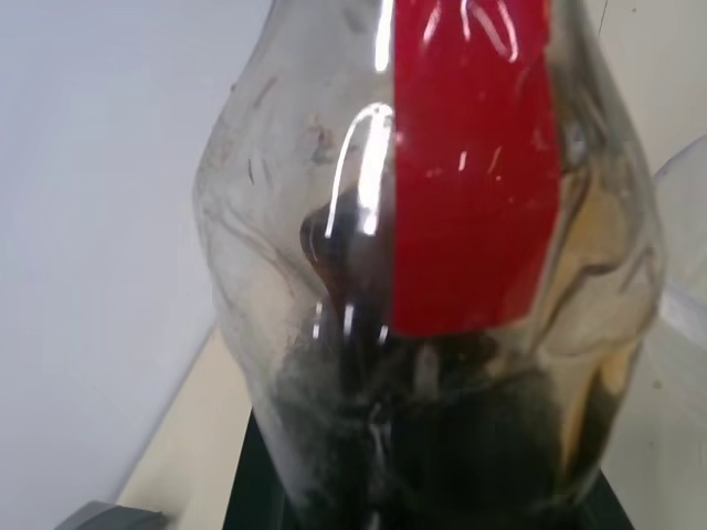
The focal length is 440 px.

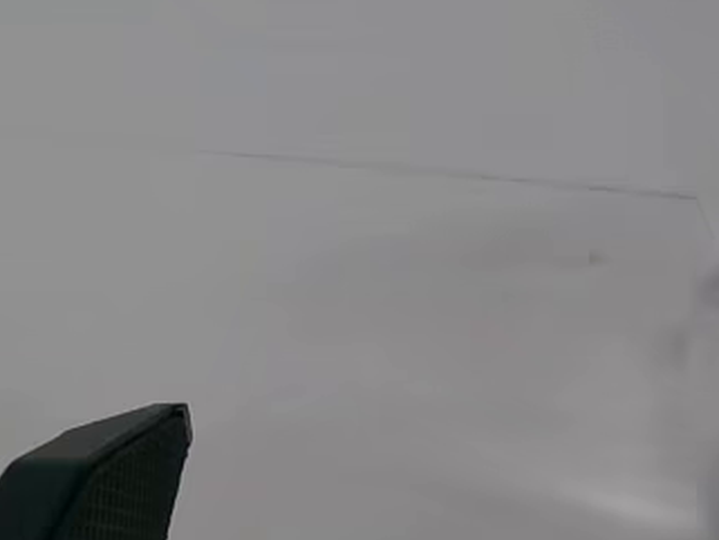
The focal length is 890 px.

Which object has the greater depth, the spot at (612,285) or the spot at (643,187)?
the spot at (643,187)
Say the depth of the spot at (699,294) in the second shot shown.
244 mm
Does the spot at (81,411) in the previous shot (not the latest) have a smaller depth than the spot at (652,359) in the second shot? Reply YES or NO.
NO
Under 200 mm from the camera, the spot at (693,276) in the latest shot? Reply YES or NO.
NO
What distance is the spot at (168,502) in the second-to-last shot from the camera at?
426 mm
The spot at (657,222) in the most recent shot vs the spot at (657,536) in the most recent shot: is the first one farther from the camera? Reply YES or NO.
YES
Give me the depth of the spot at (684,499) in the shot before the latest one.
201 mm
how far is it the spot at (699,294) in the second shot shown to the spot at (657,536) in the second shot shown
86 mm
